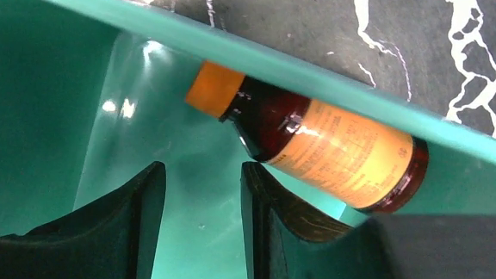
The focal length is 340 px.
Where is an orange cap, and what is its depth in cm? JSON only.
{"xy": [217, 83], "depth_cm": 13.3}
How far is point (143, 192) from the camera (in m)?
0.108
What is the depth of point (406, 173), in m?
0.135
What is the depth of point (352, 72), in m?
0.165
